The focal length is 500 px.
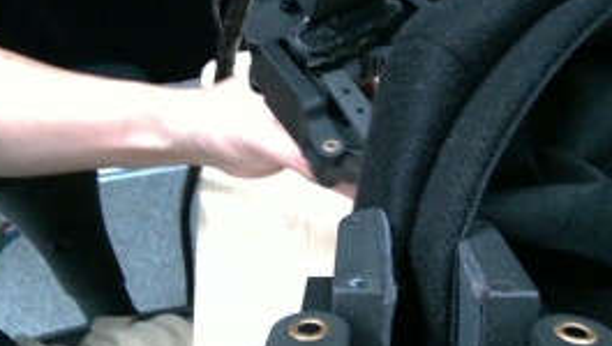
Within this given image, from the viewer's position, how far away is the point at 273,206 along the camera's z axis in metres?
0.375

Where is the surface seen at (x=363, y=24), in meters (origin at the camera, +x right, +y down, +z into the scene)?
(0.024, -0.060, 0.206)

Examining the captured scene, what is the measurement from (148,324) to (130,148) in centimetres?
20.5

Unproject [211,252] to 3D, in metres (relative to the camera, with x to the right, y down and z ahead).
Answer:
(-0.065, 0.056, 0.357)

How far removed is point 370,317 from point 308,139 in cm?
12.2

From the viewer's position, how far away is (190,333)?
1.408 ft

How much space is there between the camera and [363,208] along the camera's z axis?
0.097 meters

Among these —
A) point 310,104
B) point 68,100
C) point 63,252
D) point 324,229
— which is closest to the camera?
point 310,104

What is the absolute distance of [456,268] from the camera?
0.081 meters

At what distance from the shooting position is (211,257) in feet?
1.164

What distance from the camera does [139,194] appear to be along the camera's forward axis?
1.249 meters

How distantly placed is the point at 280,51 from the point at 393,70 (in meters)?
0.112

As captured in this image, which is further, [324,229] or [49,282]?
[49,282]

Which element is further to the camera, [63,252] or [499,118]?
[63,252]

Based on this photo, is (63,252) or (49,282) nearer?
(63,252)

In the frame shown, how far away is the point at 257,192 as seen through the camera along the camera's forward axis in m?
0.386

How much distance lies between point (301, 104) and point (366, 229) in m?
0.107

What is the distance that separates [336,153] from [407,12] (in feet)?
0.264

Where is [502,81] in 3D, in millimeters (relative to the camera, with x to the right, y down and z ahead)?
(34, -16, 84)

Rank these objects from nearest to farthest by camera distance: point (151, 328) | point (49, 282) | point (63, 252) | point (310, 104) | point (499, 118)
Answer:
point (499, 118), point (310, 104), point (151, 328), point (63, 252), point (49, 282)

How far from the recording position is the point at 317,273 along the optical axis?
1.087 feet

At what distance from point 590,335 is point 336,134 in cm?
13.2

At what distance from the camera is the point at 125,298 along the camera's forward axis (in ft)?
1.906
